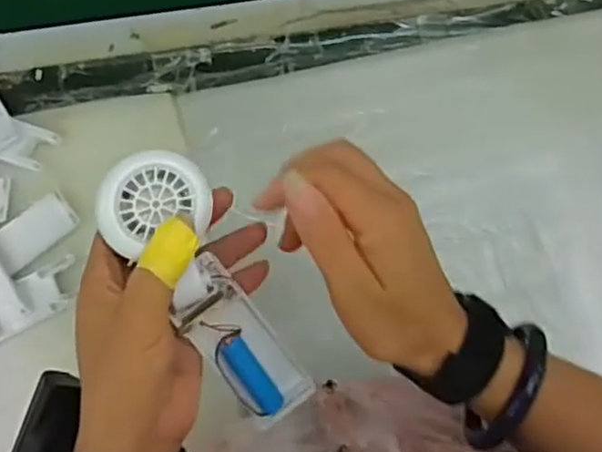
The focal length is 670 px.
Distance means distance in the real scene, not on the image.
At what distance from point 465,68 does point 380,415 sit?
0.335 metres

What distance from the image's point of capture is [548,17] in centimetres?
63.8

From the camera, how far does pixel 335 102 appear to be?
1.999ft

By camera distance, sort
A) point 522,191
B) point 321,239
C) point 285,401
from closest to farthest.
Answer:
point 321,239
point 285,401
point 522,191

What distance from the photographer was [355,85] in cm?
61.3

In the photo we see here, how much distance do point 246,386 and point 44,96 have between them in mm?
372

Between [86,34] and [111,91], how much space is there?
6.4 cm

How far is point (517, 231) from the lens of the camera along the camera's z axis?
1.963 ft

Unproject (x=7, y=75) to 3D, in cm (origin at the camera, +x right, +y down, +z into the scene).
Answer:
(-27.2, -14.2, 61.7)

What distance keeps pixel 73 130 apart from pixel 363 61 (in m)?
0.275

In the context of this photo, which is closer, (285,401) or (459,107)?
(285,401)

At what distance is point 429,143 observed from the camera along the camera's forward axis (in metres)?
0.602

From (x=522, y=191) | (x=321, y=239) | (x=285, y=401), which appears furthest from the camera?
(x=522, y=191)

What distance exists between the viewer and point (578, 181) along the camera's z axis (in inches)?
24.23

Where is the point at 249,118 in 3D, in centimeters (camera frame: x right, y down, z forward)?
(-4.7, -10.0, 60.9)

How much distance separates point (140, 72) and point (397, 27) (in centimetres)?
25.2

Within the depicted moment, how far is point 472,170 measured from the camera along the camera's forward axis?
0.603 meters

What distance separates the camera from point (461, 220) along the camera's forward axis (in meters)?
0.597

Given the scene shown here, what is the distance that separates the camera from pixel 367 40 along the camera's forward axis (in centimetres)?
62.8

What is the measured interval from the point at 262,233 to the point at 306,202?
0.065 meters

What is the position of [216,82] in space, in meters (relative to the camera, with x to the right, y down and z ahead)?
(-0.080, -0.138, 0.624)
